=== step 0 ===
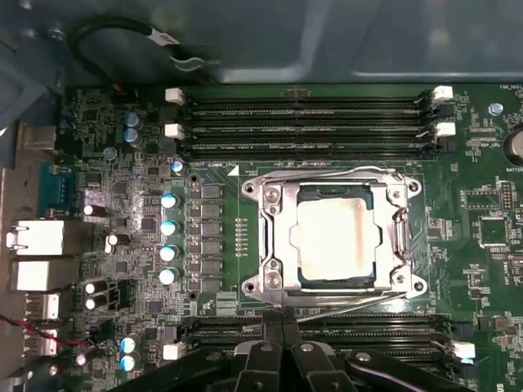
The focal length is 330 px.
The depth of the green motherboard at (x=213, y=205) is 17.9 cm.
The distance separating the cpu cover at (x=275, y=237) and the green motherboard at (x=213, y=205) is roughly 3.8 cm.
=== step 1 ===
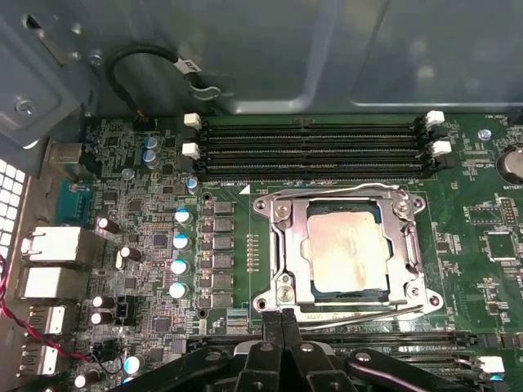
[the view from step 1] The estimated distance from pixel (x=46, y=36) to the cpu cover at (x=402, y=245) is 19.7 cm.
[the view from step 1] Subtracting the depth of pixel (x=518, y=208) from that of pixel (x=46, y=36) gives -6.1 cm.
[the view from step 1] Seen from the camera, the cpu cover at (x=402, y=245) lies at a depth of 18.0 cm.
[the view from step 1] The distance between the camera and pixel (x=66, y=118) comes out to 18.6 cm.
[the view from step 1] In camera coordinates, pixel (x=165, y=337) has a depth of 17.0 cm.
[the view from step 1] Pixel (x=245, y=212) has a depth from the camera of 19.1 cm.
